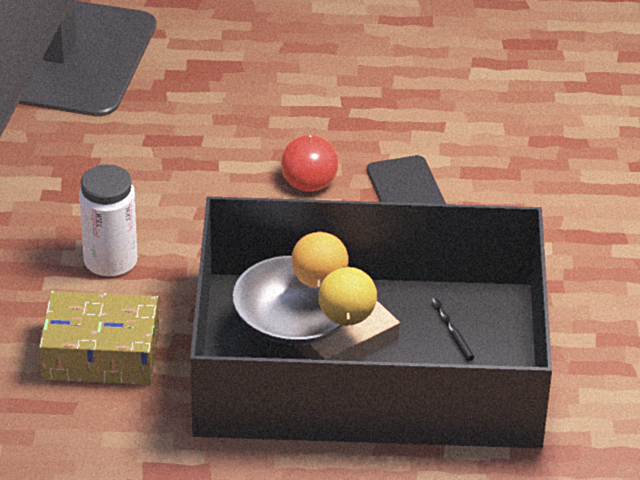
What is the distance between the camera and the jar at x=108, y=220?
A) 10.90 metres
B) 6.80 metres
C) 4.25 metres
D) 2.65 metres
D

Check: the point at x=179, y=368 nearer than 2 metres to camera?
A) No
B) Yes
A

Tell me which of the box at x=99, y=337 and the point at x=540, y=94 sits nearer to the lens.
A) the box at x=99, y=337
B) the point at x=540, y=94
A

